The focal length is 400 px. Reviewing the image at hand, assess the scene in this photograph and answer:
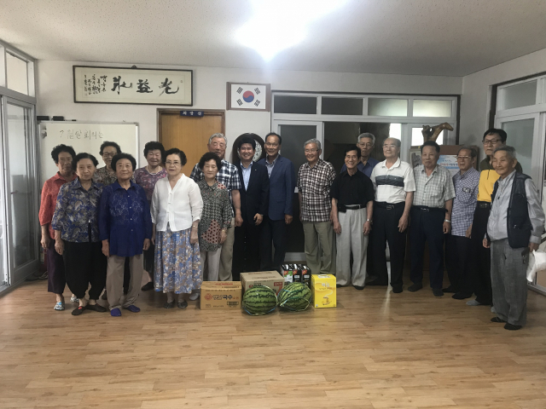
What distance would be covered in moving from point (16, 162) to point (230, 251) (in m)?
2.56

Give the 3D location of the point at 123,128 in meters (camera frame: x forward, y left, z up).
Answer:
(4.89, 1.81, 0.92)

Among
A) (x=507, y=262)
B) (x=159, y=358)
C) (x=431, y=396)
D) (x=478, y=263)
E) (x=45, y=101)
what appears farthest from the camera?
(x=45, y=101)

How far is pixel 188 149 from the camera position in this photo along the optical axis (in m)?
5.19

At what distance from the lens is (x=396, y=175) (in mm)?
4094

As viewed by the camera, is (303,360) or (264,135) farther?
(264,135)

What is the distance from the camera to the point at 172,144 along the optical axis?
5.17 metres

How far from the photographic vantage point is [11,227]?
13.9 feet

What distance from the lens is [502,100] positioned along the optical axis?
16.2 feet

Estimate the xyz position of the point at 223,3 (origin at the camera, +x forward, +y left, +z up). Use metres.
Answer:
(3.07, 0.37, 1.53)

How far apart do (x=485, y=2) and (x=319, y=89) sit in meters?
2.42

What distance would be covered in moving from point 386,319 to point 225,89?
3323mm

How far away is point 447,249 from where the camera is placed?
4160mm

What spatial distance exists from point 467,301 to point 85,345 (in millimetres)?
3356

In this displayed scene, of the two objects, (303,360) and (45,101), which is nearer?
(303,360)

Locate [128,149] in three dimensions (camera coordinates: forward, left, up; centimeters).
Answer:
(493, 176, 67)

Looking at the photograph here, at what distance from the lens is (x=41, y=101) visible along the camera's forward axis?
483 centimetres

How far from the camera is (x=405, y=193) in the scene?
13.5 ft

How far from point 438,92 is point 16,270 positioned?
5.55 meters

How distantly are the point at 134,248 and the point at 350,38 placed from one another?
2.77 meters

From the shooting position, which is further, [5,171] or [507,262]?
[5,171]

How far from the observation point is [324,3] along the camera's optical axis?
119 inches

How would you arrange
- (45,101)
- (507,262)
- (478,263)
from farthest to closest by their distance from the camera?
(45,101) → (478,263) → (507,262)
